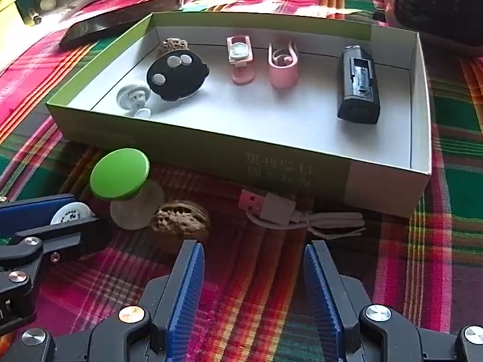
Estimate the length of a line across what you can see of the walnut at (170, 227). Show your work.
Real size ≈ 2.8 cm
Edge pixels: (151, 235), (207, 213)
Size in pixels = √((207 - 151)² + (235 - 213)²) = 60 px
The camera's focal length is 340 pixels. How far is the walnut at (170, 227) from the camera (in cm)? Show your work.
Distance = focal length × real size / size in pixels = 340 × 2.8 / 60 = 15.9 cm
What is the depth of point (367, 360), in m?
0.066
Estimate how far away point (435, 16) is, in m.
0.244
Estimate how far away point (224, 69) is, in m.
0.265
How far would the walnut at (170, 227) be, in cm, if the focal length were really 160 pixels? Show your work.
Distance = focal length × real size / size in pixels = 160 × 2.8 / 60 = 7.5 cm
